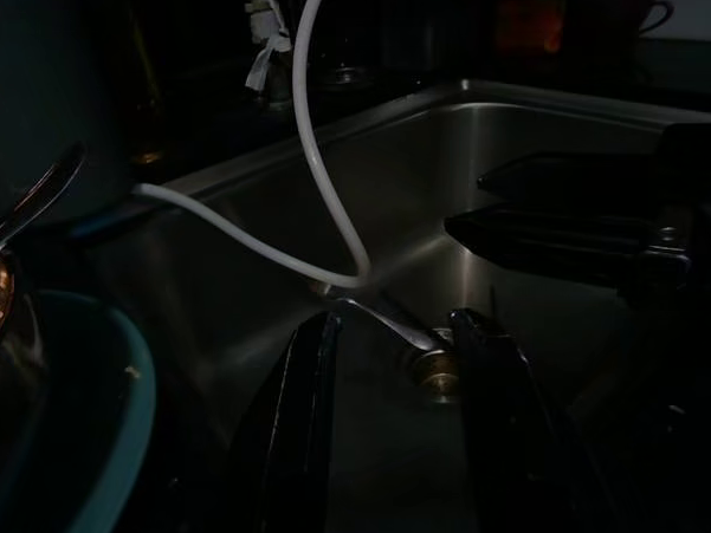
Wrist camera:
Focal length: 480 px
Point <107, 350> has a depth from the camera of 20.6 cm.
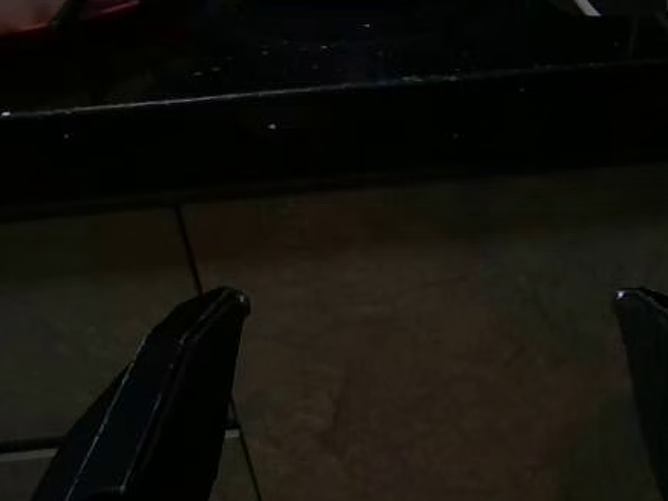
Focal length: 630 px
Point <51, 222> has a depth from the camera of 33.5 cm.
